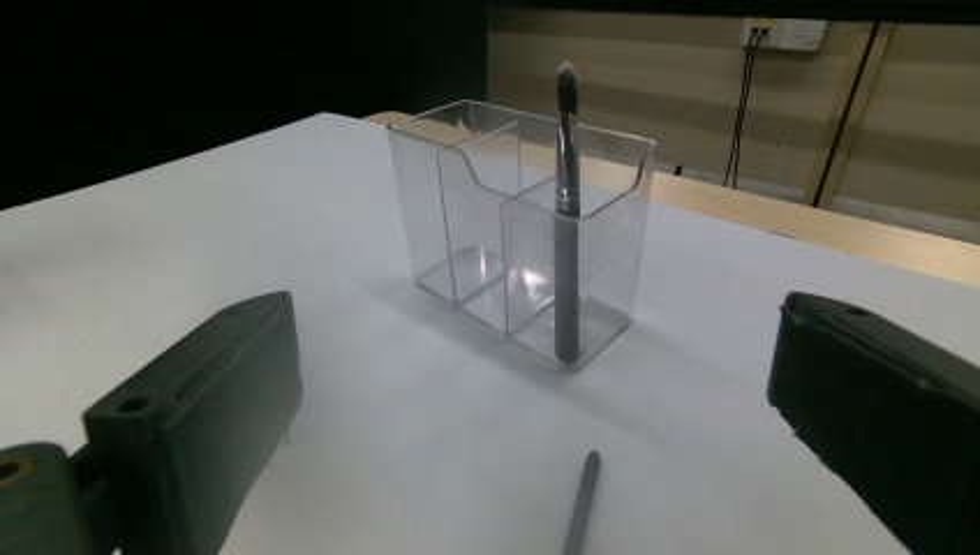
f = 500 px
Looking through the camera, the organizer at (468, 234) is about 9.9in away.
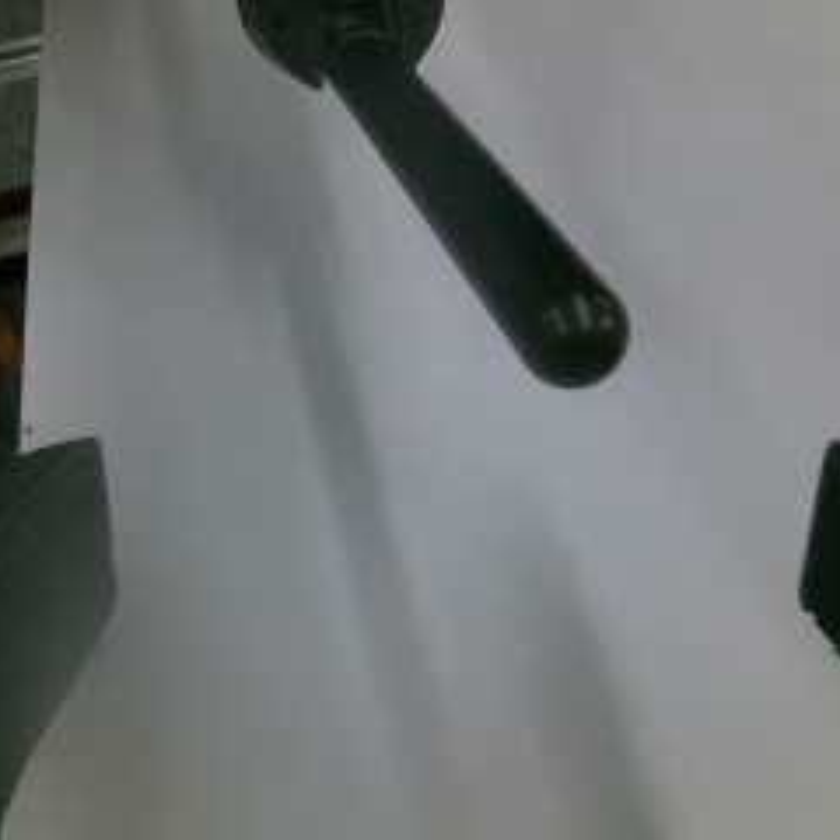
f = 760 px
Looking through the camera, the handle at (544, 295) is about 3.2in away.
